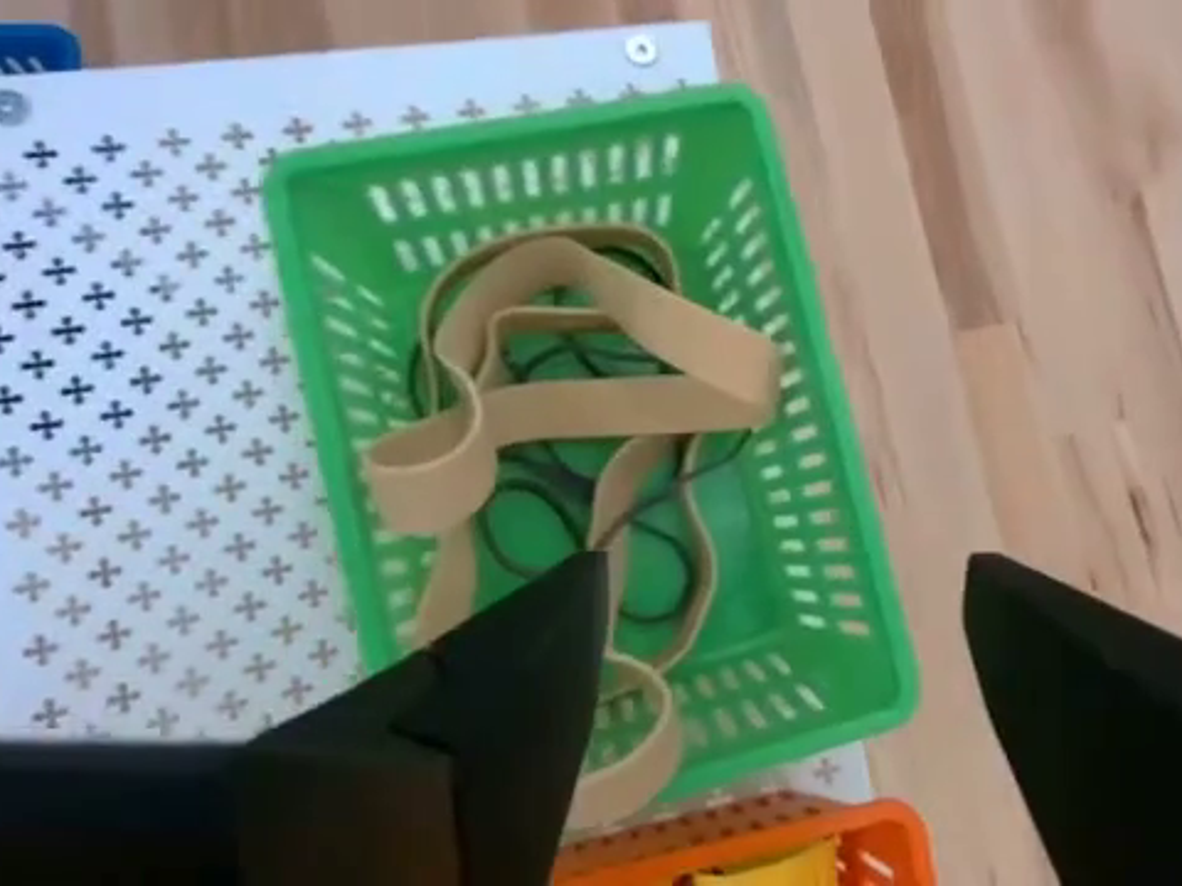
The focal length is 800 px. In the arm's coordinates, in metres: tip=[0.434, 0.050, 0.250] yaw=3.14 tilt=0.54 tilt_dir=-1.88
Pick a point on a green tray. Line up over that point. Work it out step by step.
Green tray: pixel (767, 643)
Going straight down, the gripper lands at: (674, 575)
Offset right in the image: about 0.026 m
Offset up in the image: about -0.020 m
Image right, in the arm's axes = (cos(yaw), sin(yaw)) = (cos(3.14), sin(3.14)) = (-1.000, 0.002)
Image up, in the arm's axes = (-sin(yaw), cos(yaw)) = (-0.002, -1.000)
Move = offset right * image right + offset up * image up = 0.026 * (-1.000, 0.002) + (-0.020) * (-0.002, -1.000) = (-0.026, 0.020) m
Goal = tip + move = (0.434, 0.050) + (-0.026, 0.020) = (0.408, 0.070) m
Distance to move = sqrt((-0.026)^2 + 0.020^2) = 0.033 m
Lined up before the move (within 0.02 m)? 0.033 >= 0.02, so no
